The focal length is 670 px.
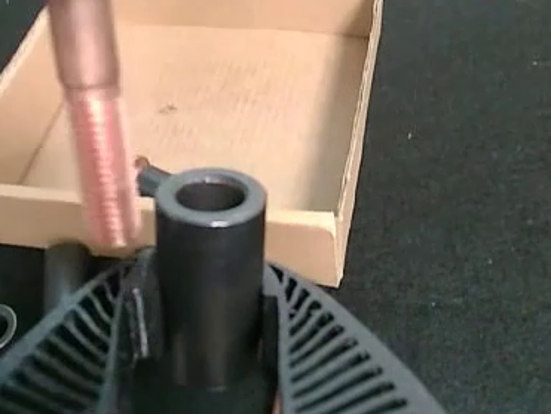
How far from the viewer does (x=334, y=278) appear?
0.838ft

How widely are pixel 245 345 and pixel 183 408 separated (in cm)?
12.8

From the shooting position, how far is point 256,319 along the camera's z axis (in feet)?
0.412

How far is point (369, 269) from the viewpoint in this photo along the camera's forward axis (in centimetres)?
26.3

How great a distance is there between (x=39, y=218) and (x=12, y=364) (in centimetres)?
17.6

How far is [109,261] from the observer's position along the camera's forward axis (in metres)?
0.277

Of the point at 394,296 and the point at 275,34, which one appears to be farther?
the point at 275,34

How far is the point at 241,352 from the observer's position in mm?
126

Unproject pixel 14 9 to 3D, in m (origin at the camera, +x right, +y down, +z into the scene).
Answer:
(-0.154, -0.116, 0.381)

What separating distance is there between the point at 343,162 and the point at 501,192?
6.2 centimetres

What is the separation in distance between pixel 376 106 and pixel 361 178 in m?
0.042

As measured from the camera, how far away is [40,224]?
0.265 metres

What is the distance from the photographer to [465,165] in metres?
0.285

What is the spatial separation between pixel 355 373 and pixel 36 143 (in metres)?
0.245

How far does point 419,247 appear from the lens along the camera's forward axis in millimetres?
266

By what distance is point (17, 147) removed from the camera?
0.292 meters

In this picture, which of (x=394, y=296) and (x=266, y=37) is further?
(x=266, y=37)

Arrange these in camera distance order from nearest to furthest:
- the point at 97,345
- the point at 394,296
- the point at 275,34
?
1. the point at 97,345
2. the point at 394,296
3. the point at 275,34

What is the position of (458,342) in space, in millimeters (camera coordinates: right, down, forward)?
(63, 46, 243)

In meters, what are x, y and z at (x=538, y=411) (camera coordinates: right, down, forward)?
(0.083, 0.065, 0.227)

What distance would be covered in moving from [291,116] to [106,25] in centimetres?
19.2

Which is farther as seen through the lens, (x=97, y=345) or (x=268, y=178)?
(x=268, y=178)

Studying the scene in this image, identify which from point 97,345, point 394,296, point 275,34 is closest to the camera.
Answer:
point 97,345
